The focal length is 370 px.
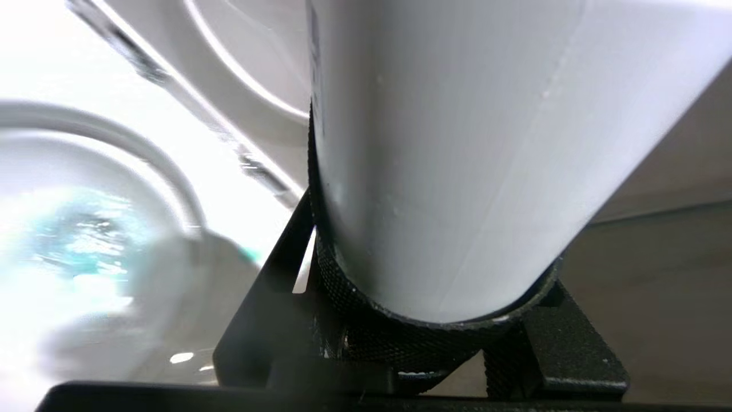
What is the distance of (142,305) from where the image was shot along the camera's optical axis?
1.510ft

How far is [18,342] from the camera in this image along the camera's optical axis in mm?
417

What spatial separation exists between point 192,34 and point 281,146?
0.461ft

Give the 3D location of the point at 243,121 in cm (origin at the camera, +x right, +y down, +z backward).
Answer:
(-14.1, -9.8, -42.1)

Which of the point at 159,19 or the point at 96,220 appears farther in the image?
the point at 96,220

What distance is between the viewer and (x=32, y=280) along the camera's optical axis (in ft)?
1.50

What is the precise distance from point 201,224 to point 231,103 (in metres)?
0.16

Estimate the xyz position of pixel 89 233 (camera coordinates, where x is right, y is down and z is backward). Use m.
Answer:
(-0.391, 0.039, -0.514)

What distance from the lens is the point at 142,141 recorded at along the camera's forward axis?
1.398 feet

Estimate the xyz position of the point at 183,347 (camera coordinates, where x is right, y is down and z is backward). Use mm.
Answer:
(-187, 144, -374)

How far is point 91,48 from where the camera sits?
15.32 inches

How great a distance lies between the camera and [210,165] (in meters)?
0.43

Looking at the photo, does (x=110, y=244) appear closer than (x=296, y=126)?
No

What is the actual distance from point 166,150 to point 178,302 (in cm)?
18.3

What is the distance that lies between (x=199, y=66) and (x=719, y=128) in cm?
65.3

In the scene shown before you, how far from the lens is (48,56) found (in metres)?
0.37

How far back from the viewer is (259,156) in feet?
1.48

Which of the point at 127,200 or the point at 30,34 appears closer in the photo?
the point at 30,34

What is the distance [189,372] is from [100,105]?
11.49 inches

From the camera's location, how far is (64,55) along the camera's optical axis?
1.227 ft

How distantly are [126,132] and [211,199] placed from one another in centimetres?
12.1
